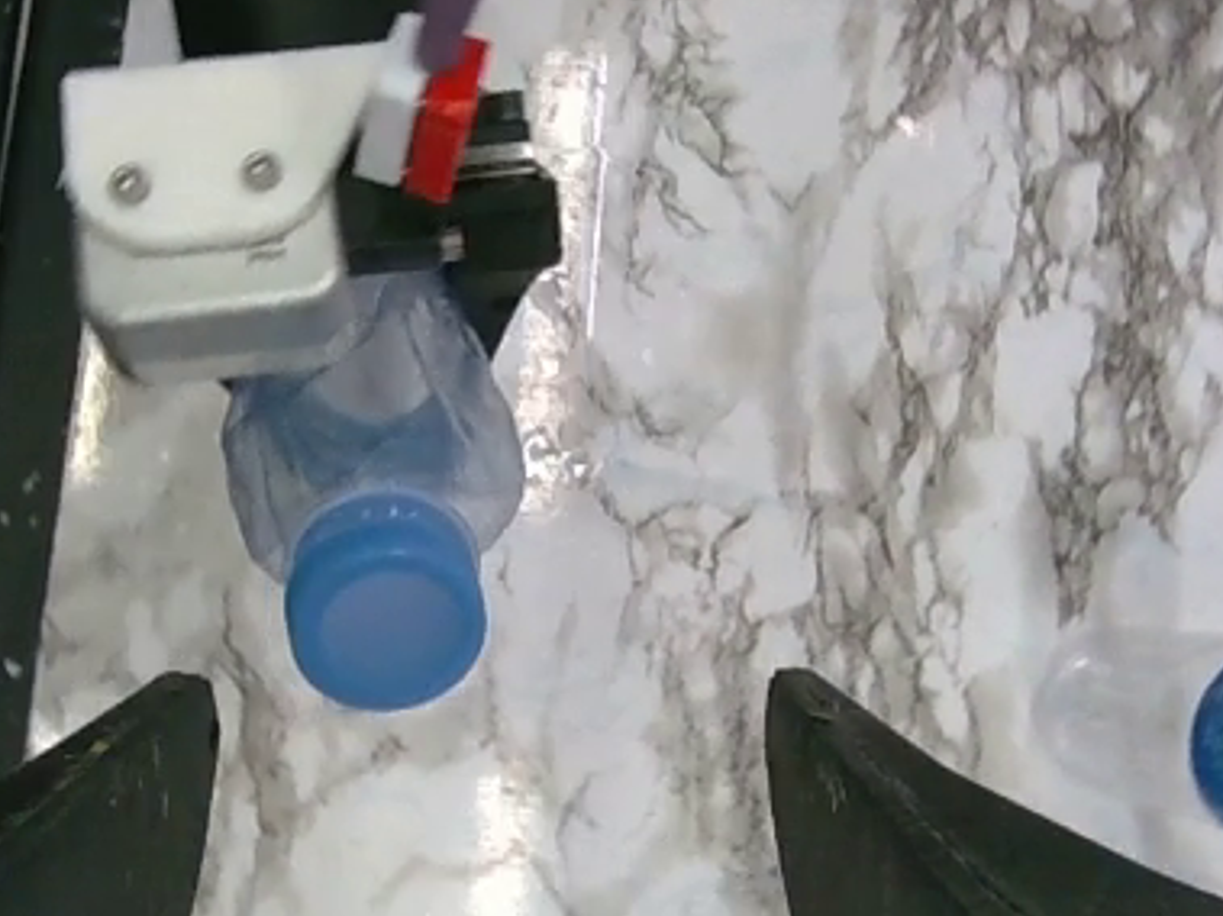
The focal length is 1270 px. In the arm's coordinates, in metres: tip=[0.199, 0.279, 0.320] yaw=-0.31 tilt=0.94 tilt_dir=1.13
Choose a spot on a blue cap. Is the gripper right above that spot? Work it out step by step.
Blue cap: at (382, 591)
Going straight down, the gripper lands at: (442, 678)
Error right in the image ≈ -0.010 m
Error up in the image ≈ 0.015 m
Image right, in the arm's axes = (cos(yaw), sin(yaw)) = (cos(-0.31), sin(-0.31)) = (0.952, -0.305)
Image up, in the arm's axes = (-sin(yaw), cos(yaw)) = (0.305, 0.952)
Move = error right × image right + error up × image up = -0.010 × (0.952, -0.305) + 0.015 × (0.305, 0.952) = (-0.005, 0.017) m
Goal = tip + move = (0.199, 0.279) + (-0.005, 0.017) = (0.194, 0.296) m
Length of the move = √((-0.005)² + 0.017²) = 0.018 m
Lined up (within 0.02 m)? 0.018 < 0.02, so yes
